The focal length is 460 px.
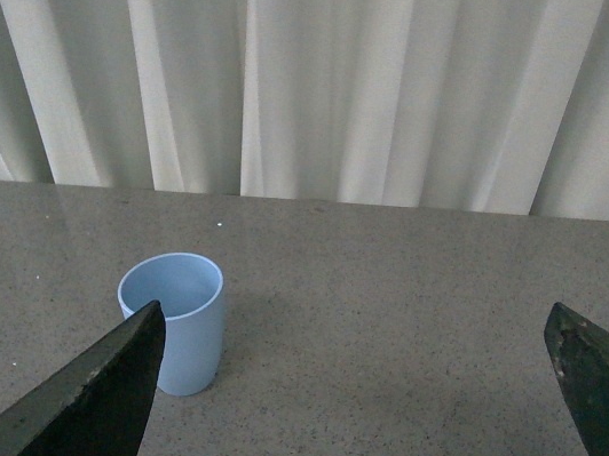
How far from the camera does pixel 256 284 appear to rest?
20.65 inches

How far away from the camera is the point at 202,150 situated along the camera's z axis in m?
0.670

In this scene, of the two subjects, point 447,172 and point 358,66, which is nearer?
point 358,66

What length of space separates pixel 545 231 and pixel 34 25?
72.5cm

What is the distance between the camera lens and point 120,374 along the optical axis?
0.079 meters

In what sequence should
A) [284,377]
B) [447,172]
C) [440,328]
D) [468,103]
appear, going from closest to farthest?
[284,377]
[440,328]
[468,103]
[447,172]

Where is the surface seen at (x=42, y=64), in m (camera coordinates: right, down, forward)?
(-0.342, -0.214, 0.594)

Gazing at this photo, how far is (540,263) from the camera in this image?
0.574 meters

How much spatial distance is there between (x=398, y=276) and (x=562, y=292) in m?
0.189

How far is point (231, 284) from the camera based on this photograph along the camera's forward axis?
1.717ft

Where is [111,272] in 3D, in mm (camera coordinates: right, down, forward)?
(-226, 52, 536)

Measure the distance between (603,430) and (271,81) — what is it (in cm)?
55.1

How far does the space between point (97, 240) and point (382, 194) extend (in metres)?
0.399

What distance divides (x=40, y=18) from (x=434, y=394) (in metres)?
0.612

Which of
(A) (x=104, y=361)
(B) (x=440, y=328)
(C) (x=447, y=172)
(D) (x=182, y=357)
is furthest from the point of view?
(C) (x=447, y=172)

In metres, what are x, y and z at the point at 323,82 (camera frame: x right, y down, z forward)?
(0.025, -0.194, 0.607)

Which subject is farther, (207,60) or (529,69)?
(207,60)

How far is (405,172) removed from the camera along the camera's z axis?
652 mm

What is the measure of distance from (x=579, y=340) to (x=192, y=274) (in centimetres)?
34.0

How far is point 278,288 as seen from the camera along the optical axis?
0.519 meters

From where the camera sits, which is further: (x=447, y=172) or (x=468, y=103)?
(x=447, y=172)

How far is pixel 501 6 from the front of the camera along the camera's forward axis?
527 mm

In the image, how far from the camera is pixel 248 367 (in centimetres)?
42.2
